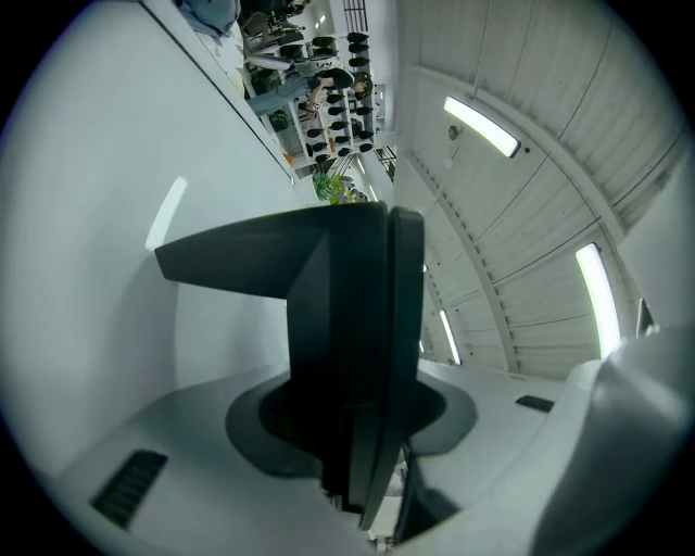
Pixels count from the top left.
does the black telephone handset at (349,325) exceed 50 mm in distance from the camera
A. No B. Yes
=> B
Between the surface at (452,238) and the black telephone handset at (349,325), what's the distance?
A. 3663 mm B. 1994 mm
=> A
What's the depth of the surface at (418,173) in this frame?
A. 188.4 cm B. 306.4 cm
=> B
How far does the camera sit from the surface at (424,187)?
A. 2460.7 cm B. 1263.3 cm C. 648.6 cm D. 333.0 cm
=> D
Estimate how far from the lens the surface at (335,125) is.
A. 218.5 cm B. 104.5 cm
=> A
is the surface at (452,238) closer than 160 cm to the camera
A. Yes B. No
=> B
